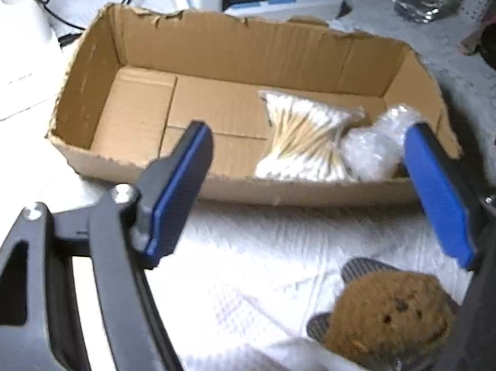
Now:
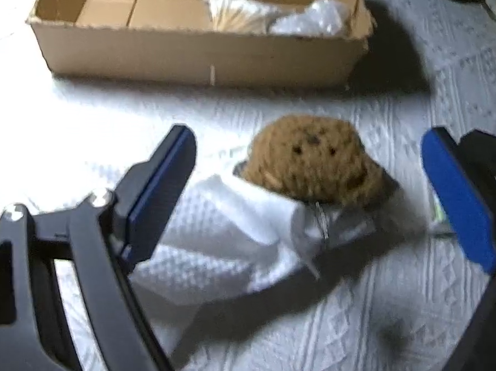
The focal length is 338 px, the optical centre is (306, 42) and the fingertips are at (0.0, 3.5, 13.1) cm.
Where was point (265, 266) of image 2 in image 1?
out of view
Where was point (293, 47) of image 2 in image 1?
[377, 188]
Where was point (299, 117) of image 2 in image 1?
[387, 281]
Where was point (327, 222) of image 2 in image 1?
[401, 366]
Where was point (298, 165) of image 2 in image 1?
[387, 334]
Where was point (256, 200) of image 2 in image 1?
out of view
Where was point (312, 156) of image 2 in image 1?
[400, 322]
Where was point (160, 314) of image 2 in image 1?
out of view
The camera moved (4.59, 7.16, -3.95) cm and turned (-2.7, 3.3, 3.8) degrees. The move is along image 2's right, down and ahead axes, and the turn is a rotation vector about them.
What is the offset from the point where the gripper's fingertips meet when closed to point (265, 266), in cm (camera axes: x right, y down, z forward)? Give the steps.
In image 1: out of view, so can't triangulate
Depth: about 14.5 cm
Right of the camera: about -2.1 cm
Down from the camera: about 11.5 cm
Offset = (right, down, depth) - fingertips = (-2.1, 11.5, 14.5) - (0.0, 3.5, 13.1) = (-2.1, 8.0, 1.4) cm
Would the fingertips close on that exact spot? no
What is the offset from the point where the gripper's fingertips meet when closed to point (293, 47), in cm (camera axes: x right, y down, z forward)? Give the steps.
In image 1: (377, 188)
Lens distortion: too large to triangulate
Depth: about 23.1 cm
Right of the camera = (x - centre x) * depth / focal length = (293 - 306) * 23.1 / 338 = -0.9 cm
Down from the camera = (y - centre y) * depth / focal length = (47 - 42) * 23.1 / 338 = 0.3 cm
Offset = (right, down, depth) - fingertips = (-0.9, 0.3, 23.1) - (0.0, 3.5, 13.1) = (-0.9, -3.2, 10.0) cm
Would the fingertips close on that exact spot? no
